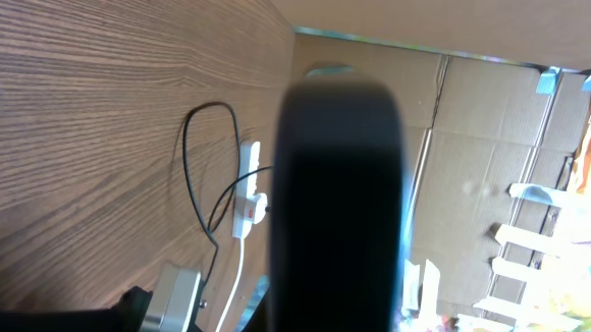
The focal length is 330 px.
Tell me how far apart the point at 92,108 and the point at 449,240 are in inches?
40.57

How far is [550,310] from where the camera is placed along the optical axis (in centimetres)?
101.4

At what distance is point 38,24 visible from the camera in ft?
0.661

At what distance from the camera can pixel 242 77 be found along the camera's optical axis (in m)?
0.571

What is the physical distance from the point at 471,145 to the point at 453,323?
0.594m

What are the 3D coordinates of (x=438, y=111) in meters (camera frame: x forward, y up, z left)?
(0.942, 0.157, -0.414)

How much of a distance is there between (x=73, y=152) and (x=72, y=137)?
11 millimetres

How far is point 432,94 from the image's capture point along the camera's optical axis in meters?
0.935

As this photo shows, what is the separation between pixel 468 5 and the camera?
20.78 inches

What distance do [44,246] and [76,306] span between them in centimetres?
7.3

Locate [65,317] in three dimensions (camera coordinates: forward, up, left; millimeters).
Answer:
(196, -89, 134)

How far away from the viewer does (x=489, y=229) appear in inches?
38.91

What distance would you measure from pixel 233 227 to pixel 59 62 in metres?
0.499

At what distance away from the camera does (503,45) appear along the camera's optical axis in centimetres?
73.6

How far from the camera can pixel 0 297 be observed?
0.210 metres

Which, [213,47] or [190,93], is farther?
[213,47]

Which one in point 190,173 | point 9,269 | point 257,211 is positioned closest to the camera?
point 9,269

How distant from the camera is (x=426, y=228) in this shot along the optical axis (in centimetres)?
102.1

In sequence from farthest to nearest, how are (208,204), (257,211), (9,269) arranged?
(257,211), (208,204), (9,269)

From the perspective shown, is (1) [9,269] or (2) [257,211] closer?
(1) [9,269]

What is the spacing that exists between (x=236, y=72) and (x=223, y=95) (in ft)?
0.195

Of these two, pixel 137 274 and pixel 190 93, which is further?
pixel 190 93

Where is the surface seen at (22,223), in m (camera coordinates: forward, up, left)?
(0.215, -0.037, 0.175)
